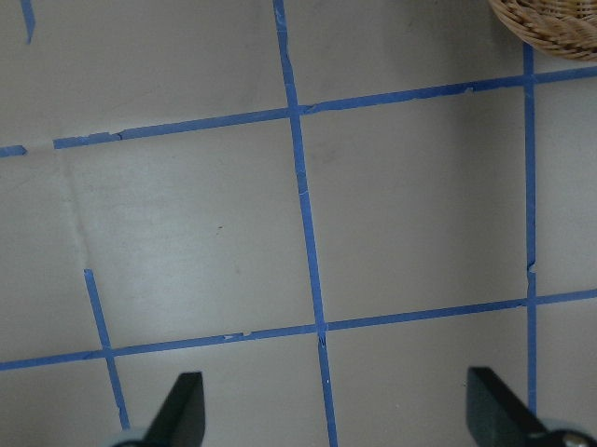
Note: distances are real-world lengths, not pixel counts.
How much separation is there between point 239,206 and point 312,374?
0.21 metres

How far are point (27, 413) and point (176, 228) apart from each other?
0.982 ft

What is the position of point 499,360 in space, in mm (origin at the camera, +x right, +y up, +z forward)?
(227, -163, 499)

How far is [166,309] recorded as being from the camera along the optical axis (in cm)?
48.2

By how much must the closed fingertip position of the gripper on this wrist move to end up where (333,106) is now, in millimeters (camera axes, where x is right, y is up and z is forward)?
(19, 175, 275)

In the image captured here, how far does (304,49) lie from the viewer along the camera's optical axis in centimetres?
42.2

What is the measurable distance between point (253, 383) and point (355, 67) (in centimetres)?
36.8

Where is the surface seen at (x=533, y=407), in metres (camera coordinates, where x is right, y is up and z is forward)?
(0.274, -0.224, 0.514)

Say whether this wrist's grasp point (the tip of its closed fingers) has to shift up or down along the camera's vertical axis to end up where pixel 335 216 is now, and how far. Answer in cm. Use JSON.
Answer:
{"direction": "up", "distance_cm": 6.4}

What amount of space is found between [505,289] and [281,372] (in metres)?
0.27

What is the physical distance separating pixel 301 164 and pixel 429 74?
0.508ft

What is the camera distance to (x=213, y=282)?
47.5cm

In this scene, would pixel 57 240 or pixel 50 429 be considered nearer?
pixel 57 240

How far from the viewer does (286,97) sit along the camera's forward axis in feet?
1.42

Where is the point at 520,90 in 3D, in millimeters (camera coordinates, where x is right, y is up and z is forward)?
(218, 131, 432)

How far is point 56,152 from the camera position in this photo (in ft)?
1.45

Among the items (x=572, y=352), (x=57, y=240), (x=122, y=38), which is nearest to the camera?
(x=122, y=38)

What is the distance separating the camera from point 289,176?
45.0cm

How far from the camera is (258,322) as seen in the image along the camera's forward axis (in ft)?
1.60

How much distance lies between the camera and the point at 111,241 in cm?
46.4

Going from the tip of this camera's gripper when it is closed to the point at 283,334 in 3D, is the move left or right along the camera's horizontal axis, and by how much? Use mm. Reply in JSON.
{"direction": "left", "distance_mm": 35}

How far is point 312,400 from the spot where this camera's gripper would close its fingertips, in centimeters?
38.2

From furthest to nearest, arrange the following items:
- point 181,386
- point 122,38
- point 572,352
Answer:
1. point 572,352
2. point 122,38
3. point 181,386

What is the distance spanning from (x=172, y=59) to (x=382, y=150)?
229mm

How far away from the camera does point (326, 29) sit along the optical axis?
0.42 meters

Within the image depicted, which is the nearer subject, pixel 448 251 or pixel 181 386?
pixel 181 386
